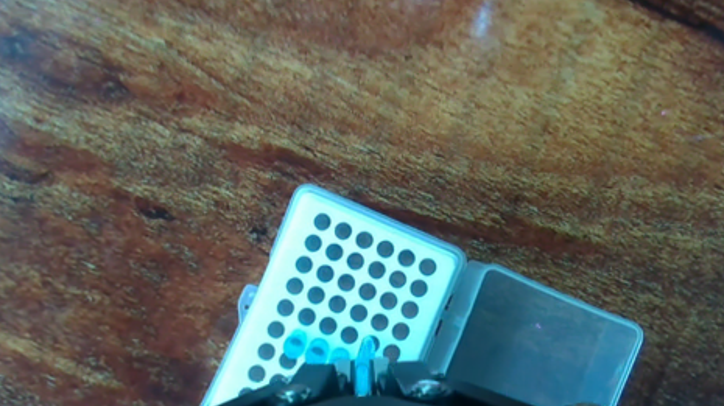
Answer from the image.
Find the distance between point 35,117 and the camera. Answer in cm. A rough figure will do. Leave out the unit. 38
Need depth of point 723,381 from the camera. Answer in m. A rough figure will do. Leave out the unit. 0.38
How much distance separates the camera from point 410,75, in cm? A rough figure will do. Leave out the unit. 38
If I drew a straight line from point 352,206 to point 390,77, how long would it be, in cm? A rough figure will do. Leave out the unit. 9
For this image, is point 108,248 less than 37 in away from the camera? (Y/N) Y.
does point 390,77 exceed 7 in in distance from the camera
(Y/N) Y.
